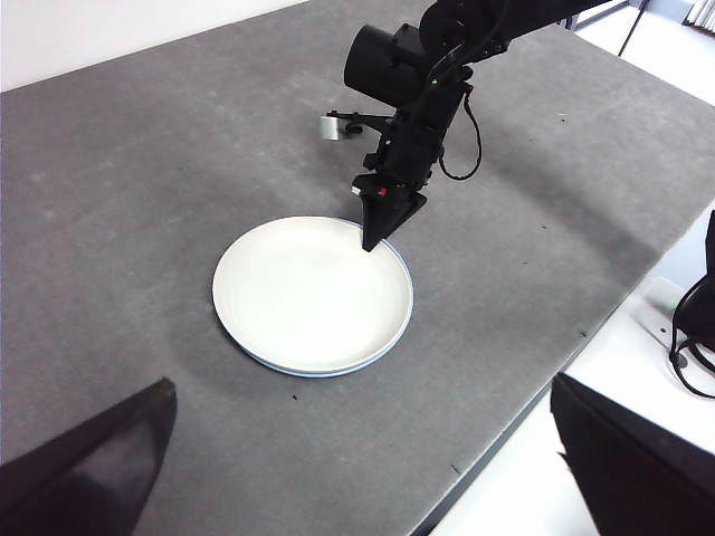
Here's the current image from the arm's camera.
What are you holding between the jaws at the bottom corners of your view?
Nothing.
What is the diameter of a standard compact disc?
A standard compact disc is 12 centimetres in diameter.
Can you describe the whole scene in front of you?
I'm looking down at a dark grey tabletop with a round white plate that has a blue edge. A black robotic arm reaches in from the top, with its tip at the plate's rim. White surfaces are visible beyond the table, with some black cable at the right edge.
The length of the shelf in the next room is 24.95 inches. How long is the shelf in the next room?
The shelf in the next room is 24.95 inches long.
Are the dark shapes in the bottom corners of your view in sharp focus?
No, they're blurry.
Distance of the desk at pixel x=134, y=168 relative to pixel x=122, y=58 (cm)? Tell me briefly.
26.5 cm or so.
